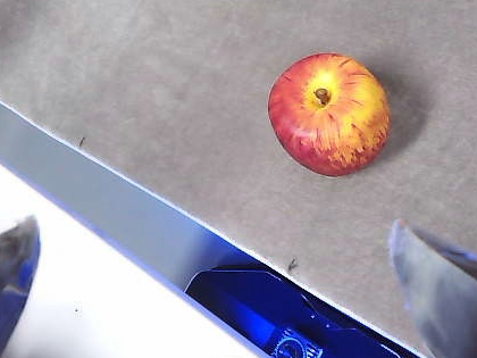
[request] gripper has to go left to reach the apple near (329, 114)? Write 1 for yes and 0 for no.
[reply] 0
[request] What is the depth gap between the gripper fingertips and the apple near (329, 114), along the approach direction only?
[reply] Roughly 16 centimetres
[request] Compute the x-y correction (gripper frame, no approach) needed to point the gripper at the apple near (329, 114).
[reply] 6 centimetres right, then 2 centimetres down
